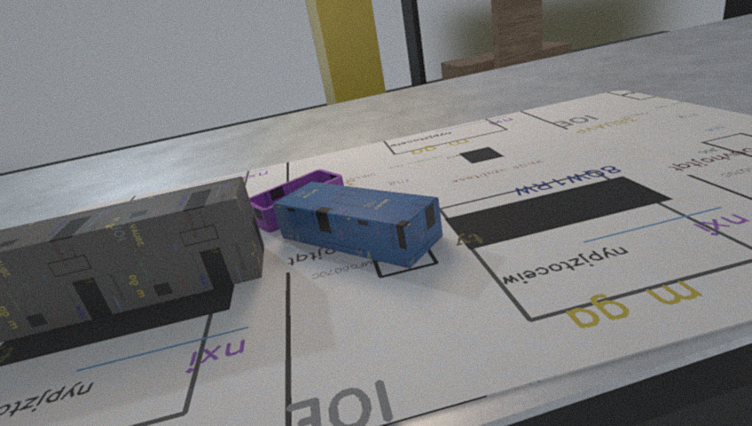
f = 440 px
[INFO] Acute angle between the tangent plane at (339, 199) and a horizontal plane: 0 degrees
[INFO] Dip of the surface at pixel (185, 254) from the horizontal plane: 90 degrees
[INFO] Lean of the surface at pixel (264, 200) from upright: 0 degrees
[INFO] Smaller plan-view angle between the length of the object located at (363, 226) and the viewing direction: 50 degrees
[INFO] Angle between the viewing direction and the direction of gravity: 65 degrees
